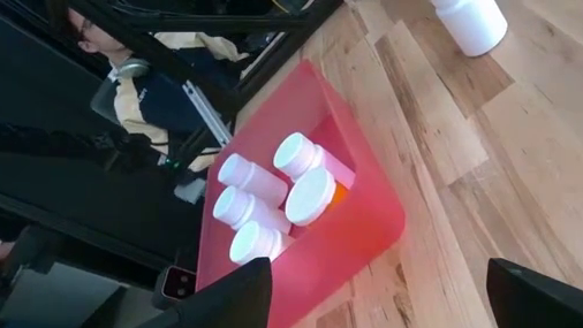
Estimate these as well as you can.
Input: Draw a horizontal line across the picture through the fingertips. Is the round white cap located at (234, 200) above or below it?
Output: Above.
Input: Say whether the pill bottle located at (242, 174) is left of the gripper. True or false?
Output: True.
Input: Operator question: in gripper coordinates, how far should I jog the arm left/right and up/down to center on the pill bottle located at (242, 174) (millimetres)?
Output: Left by 126 millimeters; down by 52 millimeters.
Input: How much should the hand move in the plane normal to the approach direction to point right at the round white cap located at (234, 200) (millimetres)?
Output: Left by 120 millimeters; down by 63 millimeters.
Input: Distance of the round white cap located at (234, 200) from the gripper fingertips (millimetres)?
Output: ~274 millimeters.
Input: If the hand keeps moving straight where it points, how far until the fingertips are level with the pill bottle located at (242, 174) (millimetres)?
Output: ~293 millimeters.
